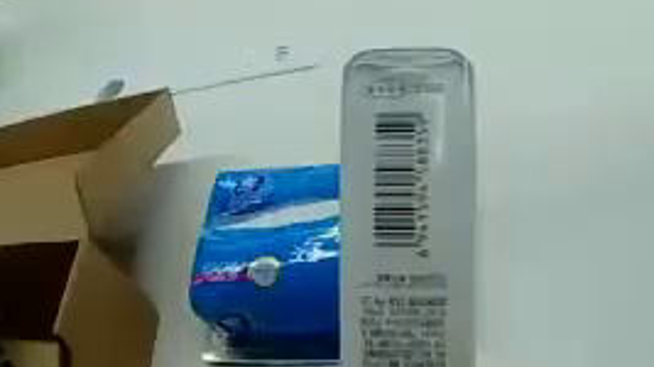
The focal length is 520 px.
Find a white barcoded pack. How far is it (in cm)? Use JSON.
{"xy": [405, 243], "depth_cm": 10.0}
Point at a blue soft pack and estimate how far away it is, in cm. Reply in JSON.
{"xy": [273, 255], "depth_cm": 25.9}
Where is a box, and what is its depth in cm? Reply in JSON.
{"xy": [47, 267], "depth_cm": 26.5}
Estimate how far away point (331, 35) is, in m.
0.515
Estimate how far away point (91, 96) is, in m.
0.523
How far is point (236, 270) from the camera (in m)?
0.258
